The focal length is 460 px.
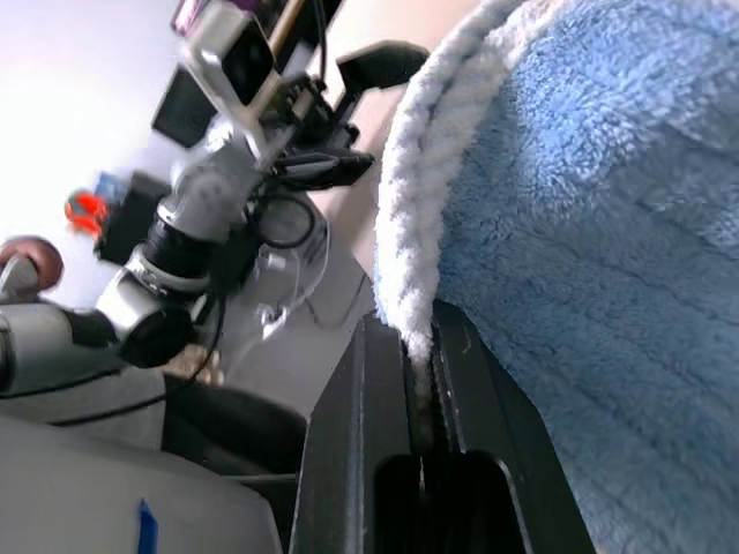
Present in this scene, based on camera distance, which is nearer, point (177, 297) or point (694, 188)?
point (694, 188)

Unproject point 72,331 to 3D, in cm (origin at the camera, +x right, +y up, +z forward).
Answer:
(-22.8, -4.1, 34.5)

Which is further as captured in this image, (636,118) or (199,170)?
(199,170)

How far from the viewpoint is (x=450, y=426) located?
2.45 inches

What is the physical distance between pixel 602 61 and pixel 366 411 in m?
0.079

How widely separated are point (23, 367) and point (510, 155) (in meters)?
0.365

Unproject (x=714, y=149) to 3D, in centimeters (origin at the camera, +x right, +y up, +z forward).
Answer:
(6.1, 2.3, 8.0)

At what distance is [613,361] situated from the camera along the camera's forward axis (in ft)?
0.296

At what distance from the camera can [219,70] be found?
0.262 m

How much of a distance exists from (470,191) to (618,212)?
29mm

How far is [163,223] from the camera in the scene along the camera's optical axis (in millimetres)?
356

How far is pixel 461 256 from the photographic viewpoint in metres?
0.096

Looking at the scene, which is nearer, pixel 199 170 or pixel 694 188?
pixel 694 188

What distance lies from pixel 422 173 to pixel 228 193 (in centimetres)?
29.5

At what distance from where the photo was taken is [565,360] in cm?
9.3

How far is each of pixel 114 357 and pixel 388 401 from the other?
1.244ft

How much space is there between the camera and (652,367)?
0.288ft

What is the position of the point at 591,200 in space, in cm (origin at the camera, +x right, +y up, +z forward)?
(4.4, 1.5, 8.9)

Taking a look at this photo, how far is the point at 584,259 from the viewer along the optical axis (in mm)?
92

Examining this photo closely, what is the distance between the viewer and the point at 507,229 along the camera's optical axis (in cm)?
9.5

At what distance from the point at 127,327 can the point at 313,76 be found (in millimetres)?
239
